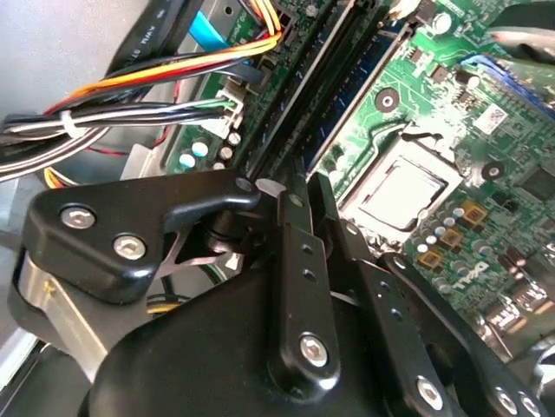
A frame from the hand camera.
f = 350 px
depth from camera for the spot at (192, 236) 11.1 cm.
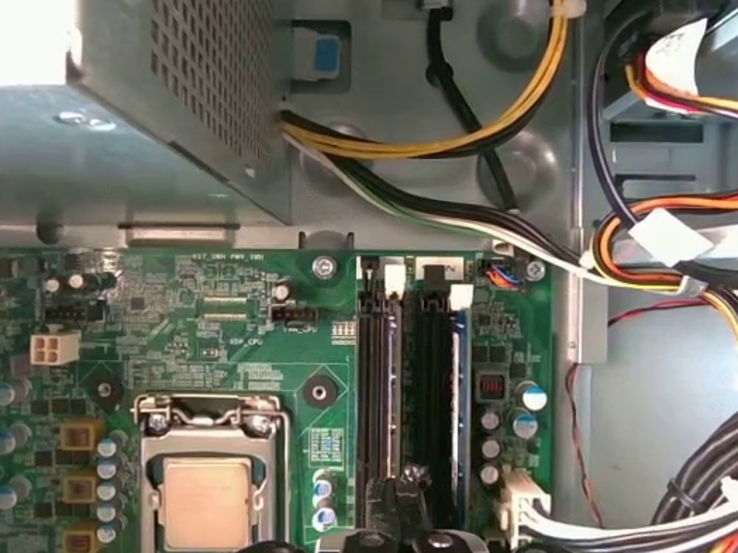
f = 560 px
depth from camera for the spot at (690, 417) 20.9 cm.
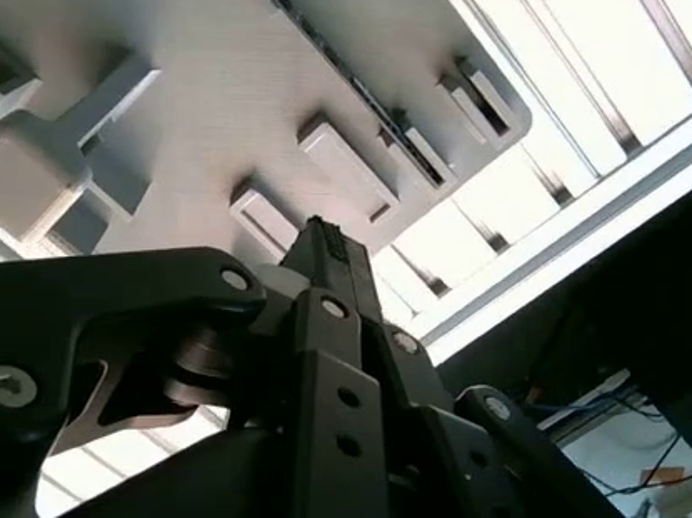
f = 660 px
depth from camera for the spot at (589, 388) 118.9 cm.
